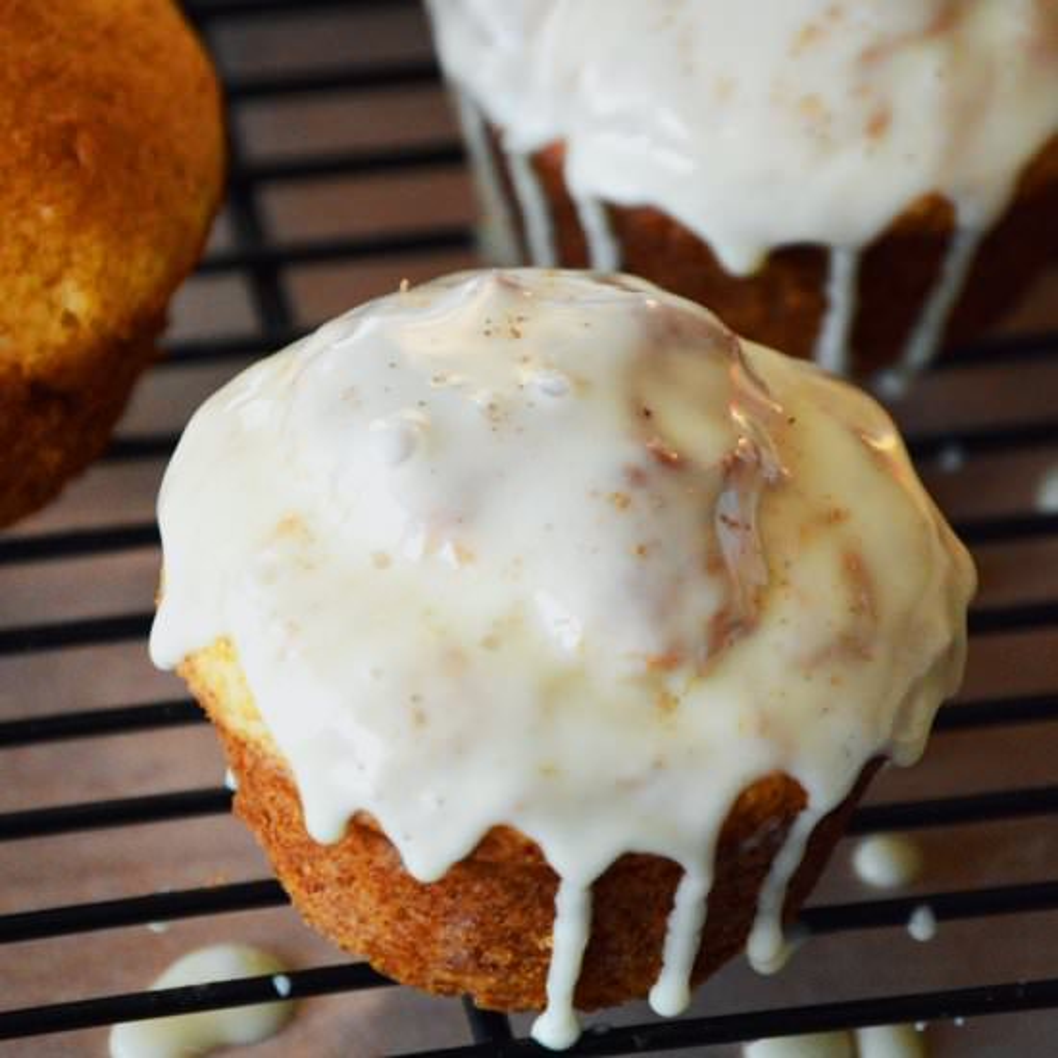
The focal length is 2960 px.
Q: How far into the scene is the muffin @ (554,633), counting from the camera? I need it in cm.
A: 26.4cm
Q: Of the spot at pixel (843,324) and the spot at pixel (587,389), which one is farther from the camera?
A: the spot at pixel (843,324)
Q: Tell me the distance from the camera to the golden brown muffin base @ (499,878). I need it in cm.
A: 27.0cm
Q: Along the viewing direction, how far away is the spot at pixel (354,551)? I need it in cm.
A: 26.9cm
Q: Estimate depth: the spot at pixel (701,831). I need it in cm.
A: 26.5cm
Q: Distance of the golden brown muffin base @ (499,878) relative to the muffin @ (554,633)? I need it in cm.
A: 2.4cm
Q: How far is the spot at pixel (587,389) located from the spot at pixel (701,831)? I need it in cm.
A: 4.2cm
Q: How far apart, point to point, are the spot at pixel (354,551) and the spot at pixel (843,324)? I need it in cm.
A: 9.6cm
